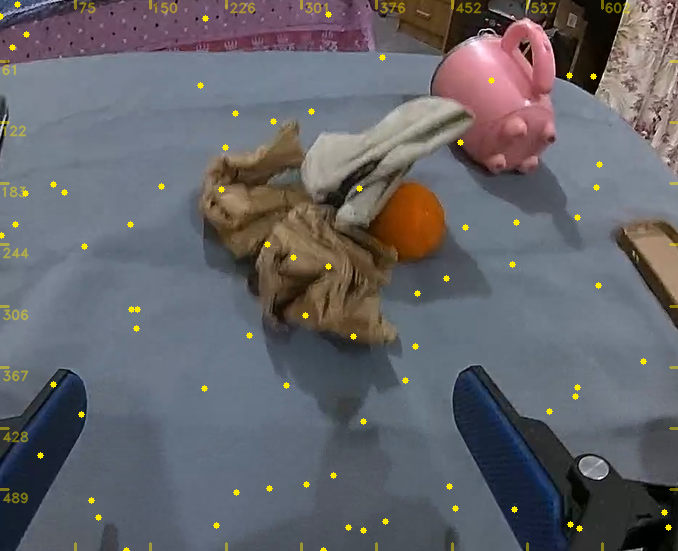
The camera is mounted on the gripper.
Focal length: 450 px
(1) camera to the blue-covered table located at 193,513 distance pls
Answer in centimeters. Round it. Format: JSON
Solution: {"result_cm": 12}
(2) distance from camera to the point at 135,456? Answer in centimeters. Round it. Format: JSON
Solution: {"result_cm": 13}
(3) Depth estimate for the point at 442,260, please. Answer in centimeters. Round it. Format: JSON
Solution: {"result_cm": 21}
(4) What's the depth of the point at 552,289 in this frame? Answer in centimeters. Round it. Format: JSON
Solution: {"result_cm": 21}
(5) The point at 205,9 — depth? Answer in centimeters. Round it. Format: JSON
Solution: {"result_cm": 88}
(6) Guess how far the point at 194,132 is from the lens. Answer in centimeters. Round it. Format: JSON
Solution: {"result_cm": 25}
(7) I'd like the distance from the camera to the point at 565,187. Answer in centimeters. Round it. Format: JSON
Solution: {"result_cm": 29}
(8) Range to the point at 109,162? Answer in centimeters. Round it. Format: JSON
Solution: {"result_cm": 22}
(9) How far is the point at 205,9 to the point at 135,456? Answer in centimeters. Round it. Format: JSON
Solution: {"result_cm": 104}
